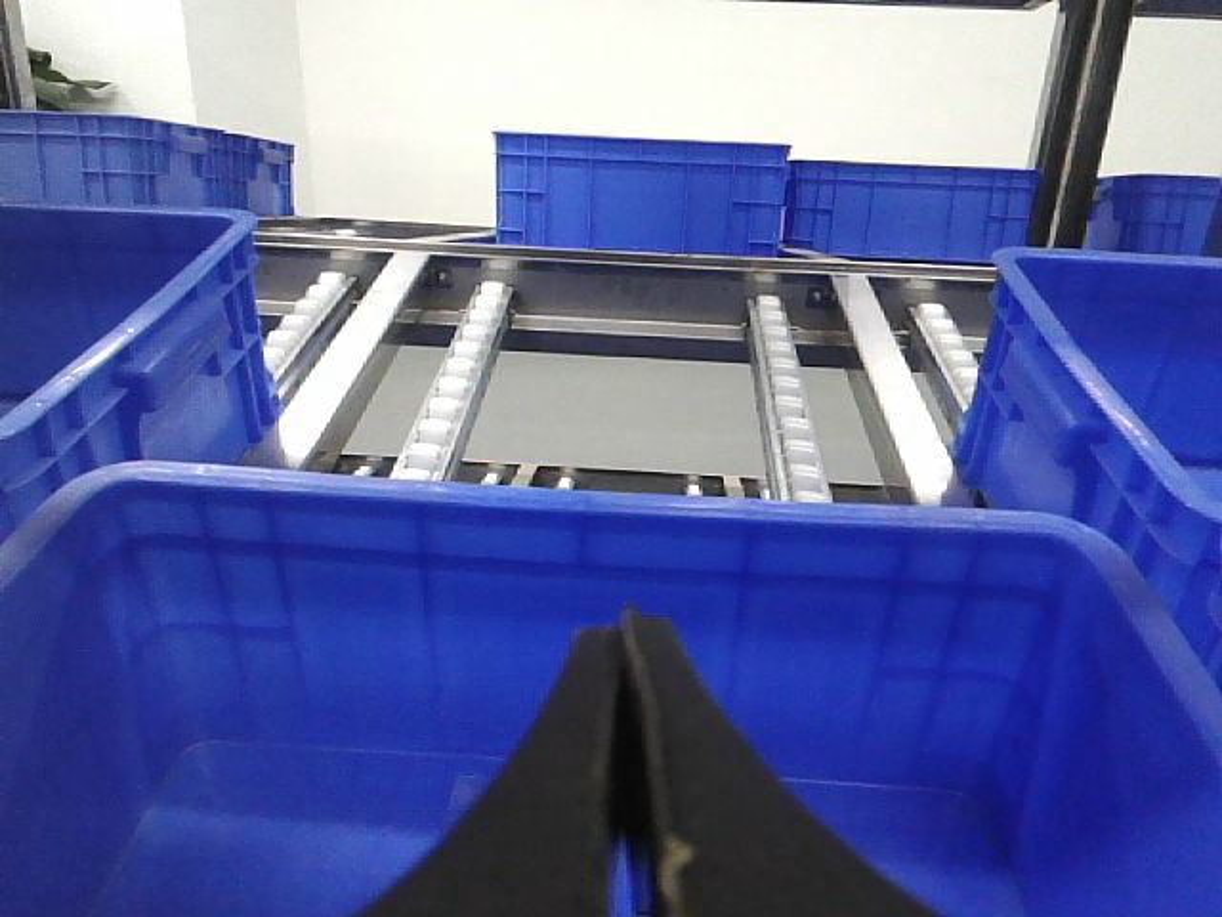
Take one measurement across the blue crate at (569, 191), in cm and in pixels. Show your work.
True size ≈ 40.3 cm
Edges: (496, 188), (783, 201)
Size in the image = sqrt((783 - 496)^2 + (201 - 188)^2) = 287 px
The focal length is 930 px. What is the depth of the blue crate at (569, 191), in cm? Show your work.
Distance from the camera = focal length * true size / size in the image = 930 * 40.3 / 287 = 130.6 cm
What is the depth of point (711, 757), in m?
0.083
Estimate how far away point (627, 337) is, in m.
1.007
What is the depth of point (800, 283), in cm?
99.6
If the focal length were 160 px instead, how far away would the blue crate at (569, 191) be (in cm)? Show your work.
Distance from the camera = focal length * true size / size in the image = 160 * 40.3 / 287 = 22.5 cm
